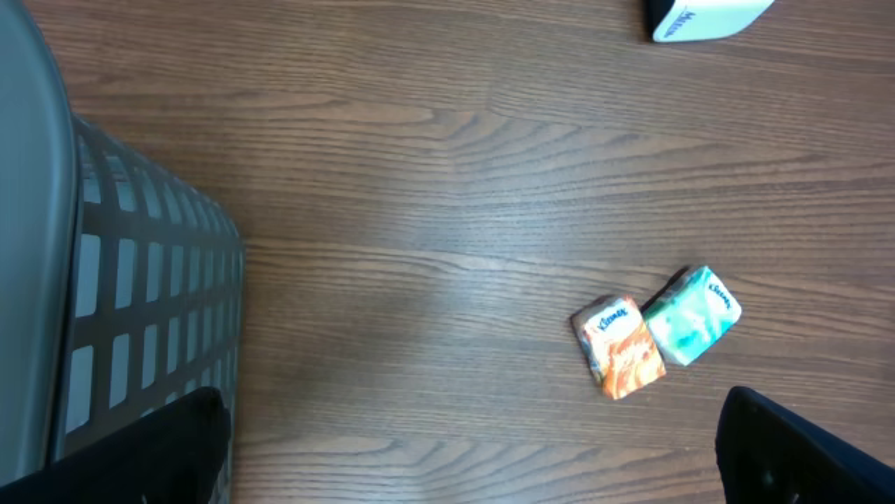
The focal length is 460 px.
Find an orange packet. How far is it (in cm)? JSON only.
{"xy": [610, 326], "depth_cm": 37.6}
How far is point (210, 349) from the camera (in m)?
0.274
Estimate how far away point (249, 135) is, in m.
0.381
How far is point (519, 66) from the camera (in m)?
0.402
